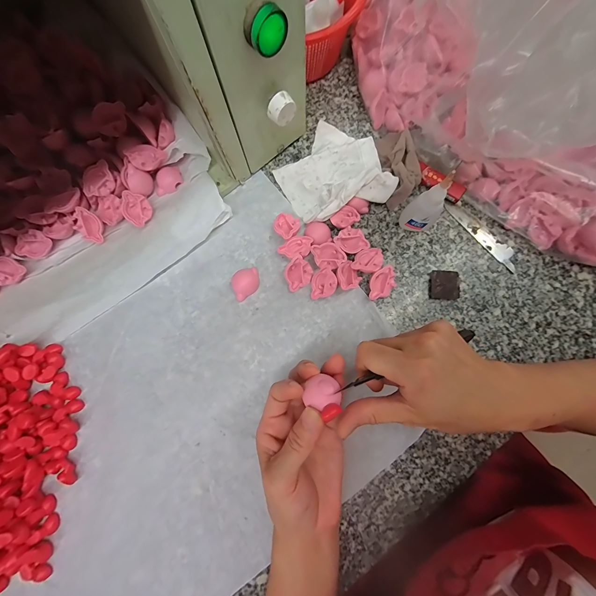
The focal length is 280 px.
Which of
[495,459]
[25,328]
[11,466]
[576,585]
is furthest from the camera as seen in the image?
[495,459]

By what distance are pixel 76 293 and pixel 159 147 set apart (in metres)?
0.179

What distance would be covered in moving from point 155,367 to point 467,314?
0.333 m

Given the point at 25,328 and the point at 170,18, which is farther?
the point at 25,328

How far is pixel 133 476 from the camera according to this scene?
27.4 centimetres

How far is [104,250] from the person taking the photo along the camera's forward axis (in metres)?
0.306

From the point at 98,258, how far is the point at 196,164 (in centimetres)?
14.8

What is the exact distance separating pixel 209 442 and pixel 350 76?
17.90 inches

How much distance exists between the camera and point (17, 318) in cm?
29.5

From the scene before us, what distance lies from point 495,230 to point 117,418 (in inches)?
17.55

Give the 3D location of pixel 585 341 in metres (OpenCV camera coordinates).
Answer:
(0.296, 0.045, 0.290)

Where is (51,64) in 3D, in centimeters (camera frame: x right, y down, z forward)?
(-25.4, -24.0, 29.0)

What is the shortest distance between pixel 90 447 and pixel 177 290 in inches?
7.03

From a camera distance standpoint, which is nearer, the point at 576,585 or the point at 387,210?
the point at 576,585

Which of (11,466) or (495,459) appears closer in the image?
(11,466)

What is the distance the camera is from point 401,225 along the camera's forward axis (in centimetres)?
31.4

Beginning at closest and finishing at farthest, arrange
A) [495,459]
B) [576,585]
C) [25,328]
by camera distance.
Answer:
[576,585]
[25,328]
[495,459]

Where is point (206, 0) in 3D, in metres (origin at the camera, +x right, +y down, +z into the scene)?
(-0.054, -0.176, 0.167)

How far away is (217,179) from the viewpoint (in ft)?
1.050

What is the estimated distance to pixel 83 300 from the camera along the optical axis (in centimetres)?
30.2

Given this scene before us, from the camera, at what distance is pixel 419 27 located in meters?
0.297

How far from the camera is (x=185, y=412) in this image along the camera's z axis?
0.288 m

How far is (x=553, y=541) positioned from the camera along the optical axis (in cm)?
16.2
